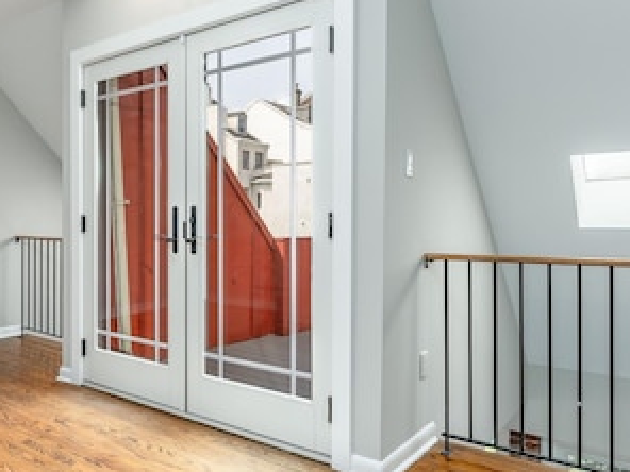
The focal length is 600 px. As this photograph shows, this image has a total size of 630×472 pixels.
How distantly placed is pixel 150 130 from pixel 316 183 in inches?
45.7

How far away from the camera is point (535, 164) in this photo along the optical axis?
347cm

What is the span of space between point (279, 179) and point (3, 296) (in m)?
3.32

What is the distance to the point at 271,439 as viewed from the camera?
2.77 metres

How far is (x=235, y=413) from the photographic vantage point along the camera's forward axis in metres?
2.89

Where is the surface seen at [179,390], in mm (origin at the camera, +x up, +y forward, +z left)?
(-809, 3084, 720)

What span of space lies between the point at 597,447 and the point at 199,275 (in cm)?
330

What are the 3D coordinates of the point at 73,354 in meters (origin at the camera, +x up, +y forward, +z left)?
(-0.74, 3.58, 1.52)

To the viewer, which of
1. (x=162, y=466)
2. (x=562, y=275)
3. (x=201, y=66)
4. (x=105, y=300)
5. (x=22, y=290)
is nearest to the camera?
(x=162, y=466)

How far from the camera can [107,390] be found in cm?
344

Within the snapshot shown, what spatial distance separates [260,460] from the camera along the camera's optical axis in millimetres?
2589

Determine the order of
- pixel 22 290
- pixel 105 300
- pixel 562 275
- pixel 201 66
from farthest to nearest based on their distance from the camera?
pixel 22 290, pixel 562 275, pixel 105 300, pixel 201 66

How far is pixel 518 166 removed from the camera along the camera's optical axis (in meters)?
3.51

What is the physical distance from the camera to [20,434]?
2.69 meters

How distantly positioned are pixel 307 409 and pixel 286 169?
1.06 metres

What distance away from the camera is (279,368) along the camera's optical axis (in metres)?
2.79

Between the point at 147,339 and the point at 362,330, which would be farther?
the point at 147,339

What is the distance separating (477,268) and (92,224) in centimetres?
232

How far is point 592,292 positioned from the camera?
4.23m

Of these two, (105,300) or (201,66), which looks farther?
(105,300)

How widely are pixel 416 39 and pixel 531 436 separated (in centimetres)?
331

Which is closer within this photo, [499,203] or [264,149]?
[264,149]

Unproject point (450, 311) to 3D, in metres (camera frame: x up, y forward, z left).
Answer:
(-0.39, 3.31, -0.67)
